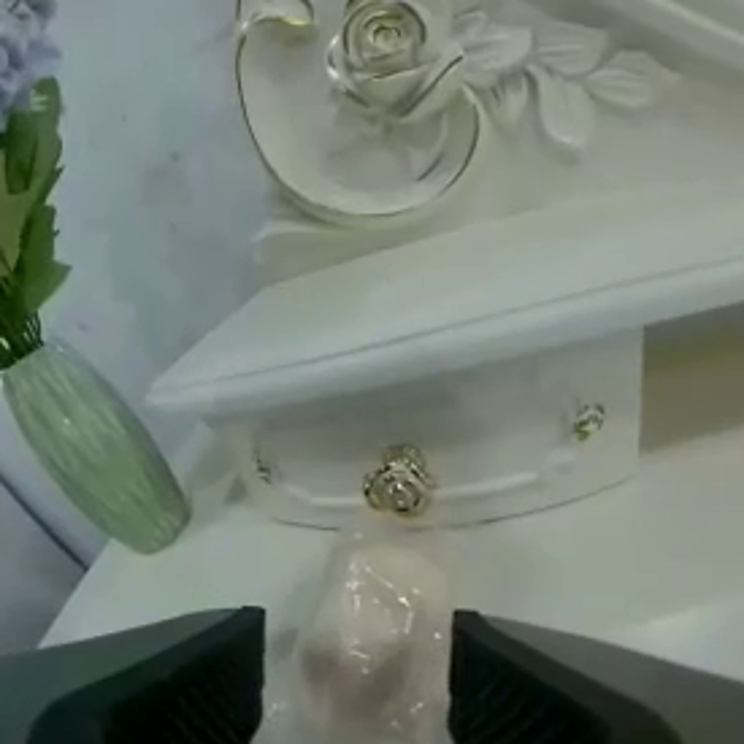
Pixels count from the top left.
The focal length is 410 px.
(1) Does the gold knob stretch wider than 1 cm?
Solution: yes
